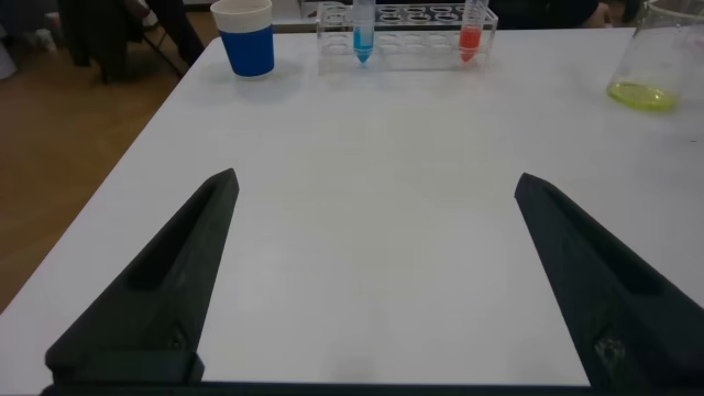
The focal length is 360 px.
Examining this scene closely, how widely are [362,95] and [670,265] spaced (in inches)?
13.70

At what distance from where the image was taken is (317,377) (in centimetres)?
21.3

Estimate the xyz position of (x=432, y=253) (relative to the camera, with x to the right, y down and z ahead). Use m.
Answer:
(0.068, 0.044, 0.277)

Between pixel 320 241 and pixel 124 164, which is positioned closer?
pixel 320 241

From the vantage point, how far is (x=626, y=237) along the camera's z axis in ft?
0.938

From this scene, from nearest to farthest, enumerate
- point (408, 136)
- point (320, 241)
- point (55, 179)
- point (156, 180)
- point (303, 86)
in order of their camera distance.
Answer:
point (320, 241)
point (156, 180)
point (408, 136)
point (303, 86)
point (55, 179)

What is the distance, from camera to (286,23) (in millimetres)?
1949

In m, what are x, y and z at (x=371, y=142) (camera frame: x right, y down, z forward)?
(0.027, -0.058, 0.384)

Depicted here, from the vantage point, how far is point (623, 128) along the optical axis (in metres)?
0.396

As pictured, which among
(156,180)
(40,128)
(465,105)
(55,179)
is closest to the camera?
(156,180)

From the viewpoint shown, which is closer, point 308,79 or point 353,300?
point 353,300

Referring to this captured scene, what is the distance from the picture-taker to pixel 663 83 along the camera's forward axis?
1.288ft

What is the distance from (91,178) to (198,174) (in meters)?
1.455

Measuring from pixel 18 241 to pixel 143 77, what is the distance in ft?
4.248

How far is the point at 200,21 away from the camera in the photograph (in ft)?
9.695

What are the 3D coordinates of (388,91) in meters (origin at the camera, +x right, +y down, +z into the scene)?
(0.056, -0.137, 0.465)

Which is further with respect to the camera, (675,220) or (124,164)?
(124,164)

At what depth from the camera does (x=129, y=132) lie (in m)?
1.727

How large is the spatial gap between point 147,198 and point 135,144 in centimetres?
9.7

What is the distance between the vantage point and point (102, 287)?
0.856ft

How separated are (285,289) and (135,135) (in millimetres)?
1779

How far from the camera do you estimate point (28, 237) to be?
1.243 m

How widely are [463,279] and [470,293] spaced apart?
1.1cm
